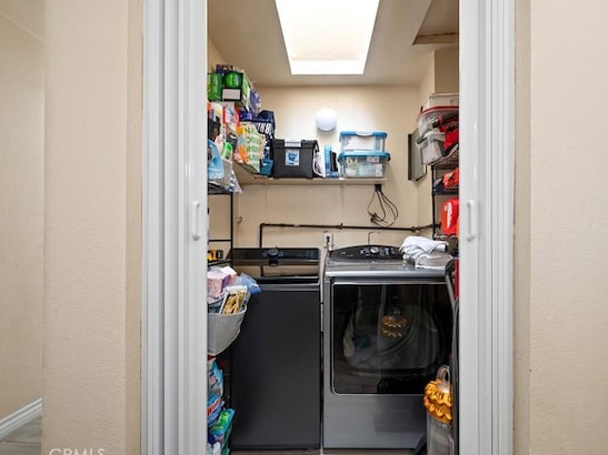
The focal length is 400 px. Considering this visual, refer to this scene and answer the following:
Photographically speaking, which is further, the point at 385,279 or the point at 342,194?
the point at 342,194

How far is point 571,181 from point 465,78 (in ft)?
1.39

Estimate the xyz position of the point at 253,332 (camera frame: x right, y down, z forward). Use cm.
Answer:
(-25, 53, 203)

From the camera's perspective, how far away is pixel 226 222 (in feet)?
9.59

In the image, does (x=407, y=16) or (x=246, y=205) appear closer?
(x=407, y=16)

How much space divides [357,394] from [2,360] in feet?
6.35

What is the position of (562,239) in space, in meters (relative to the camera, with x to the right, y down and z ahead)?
(0.65, 0.03, 0.98)

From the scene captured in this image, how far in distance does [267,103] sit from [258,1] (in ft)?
4.11

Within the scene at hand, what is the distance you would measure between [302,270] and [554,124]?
66.2 inches

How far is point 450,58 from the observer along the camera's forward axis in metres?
2.65

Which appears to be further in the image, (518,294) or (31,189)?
(31,189)

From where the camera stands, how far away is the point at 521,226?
1023mm

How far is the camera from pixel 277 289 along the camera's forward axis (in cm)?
206

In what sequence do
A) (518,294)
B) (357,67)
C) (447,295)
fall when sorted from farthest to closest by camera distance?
(357,67), (447,295), (518,294)

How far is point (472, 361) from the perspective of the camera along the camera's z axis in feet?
3.72

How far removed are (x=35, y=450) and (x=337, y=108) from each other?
2.95 metres

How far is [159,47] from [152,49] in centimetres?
2

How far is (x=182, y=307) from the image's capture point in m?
1.18

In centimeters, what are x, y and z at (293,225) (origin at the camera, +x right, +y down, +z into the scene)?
(-8, -1, 326)

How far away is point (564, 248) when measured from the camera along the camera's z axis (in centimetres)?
98

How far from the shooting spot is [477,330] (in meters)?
1.13

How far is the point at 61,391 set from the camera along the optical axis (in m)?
1.08

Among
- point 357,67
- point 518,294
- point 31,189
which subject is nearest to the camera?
point 518,294
